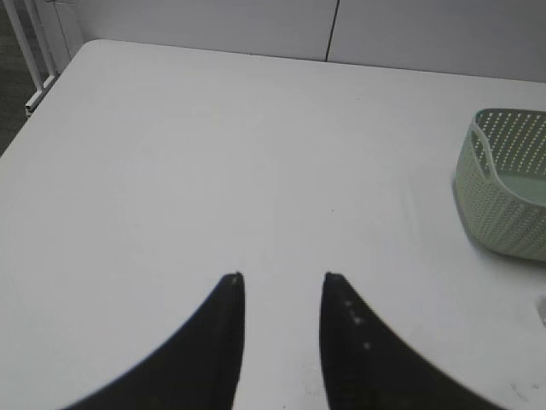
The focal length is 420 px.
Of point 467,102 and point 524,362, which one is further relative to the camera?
point 467,102

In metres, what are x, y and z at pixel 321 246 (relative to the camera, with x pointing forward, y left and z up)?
(0.406, -0.047, -0.054)

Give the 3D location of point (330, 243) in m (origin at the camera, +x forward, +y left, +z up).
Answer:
(0.409, -0.056, -0.051)

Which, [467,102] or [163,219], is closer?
[163,219]

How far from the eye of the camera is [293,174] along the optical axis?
47.3cm

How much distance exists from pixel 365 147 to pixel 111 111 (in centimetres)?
32.5

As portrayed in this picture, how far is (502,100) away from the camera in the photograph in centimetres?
60.4

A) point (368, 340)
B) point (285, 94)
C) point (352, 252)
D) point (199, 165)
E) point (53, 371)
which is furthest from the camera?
point (285, 94)

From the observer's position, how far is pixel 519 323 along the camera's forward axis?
36.2 cm

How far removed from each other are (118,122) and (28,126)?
0.343ft

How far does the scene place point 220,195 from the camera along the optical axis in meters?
0.447

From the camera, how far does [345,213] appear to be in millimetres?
436

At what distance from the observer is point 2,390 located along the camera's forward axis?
315mm

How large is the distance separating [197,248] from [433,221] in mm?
241

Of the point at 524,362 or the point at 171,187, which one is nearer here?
the point at 524,362

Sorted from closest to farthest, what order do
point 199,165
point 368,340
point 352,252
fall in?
1. point 368,340
2. point 352,252
3. point 199,165

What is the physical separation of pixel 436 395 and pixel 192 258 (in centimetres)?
34.3

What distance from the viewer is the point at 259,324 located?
0.350 m

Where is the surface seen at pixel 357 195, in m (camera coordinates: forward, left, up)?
(0.455, -0.092, -0.004)

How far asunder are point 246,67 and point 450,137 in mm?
306

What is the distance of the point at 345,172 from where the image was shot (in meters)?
0.478

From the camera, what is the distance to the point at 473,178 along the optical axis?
1.287 ft

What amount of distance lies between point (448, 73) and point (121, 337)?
585 mm
